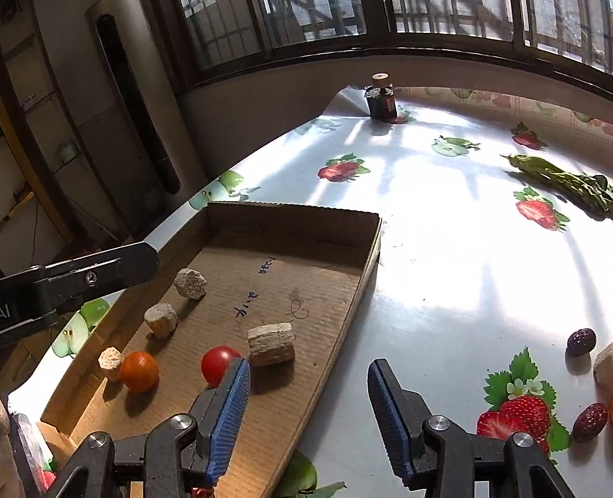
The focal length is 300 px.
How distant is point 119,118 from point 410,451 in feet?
6.752

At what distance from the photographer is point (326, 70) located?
3.900ft

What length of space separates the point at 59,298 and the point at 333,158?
0.416 m

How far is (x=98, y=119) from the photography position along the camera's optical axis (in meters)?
1.376

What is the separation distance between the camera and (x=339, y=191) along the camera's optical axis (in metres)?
0.362

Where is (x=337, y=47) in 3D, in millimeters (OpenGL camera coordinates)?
(148, 989, -1195)

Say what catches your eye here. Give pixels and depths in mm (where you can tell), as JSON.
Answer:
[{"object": "cherry tomato", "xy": [218, 363]}, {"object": "cardboard tray", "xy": [358, 286]}, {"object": "counter", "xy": [447, 263], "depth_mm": 237}]

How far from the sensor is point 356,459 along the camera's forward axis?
138 millimetres

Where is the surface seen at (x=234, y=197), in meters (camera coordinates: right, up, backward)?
(-0.099, 0.073, -0.398)

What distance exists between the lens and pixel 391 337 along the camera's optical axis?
7.75 inches

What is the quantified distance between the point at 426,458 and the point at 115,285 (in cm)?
12.5

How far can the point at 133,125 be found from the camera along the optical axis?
1.500 metres

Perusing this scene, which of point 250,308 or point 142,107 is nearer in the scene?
point 250,308

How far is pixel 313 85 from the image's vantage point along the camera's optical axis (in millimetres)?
1275

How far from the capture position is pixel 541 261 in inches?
8.39

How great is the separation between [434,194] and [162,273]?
0.313m

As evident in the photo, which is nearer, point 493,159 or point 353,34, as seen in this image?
point 493,159

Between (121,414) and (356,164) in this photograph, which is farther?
(356,164)
